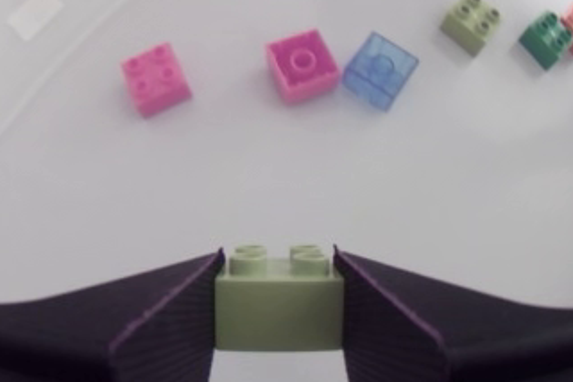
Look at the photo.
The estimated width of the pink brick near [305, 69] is 3.2 centimeters.
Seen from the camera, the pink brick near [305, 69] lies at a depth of 21.3 centimeters.
